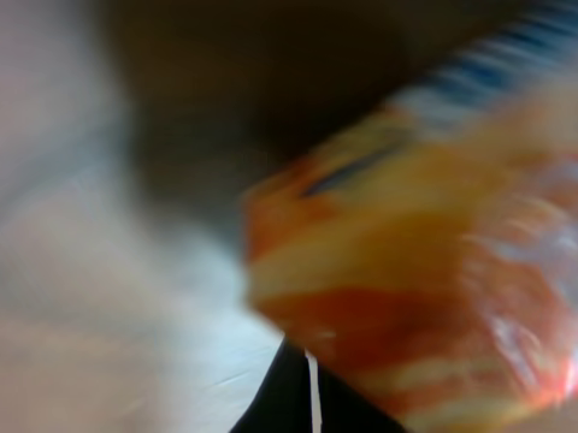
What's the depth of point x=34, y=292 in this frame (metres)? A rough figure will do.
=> 0.08 metres
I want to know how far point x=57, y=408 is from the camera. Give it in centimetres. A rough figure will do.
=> 12 centimetres
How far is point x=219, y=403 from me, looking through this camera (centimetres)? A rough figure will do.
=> 12 centimetres
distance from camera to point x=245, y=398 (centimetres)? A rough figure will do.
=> 12 centimetres
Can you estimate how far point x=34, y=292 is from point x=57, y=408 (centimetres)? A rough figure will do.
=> 5 centimetres
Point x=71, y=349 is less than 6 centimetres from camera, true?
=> no
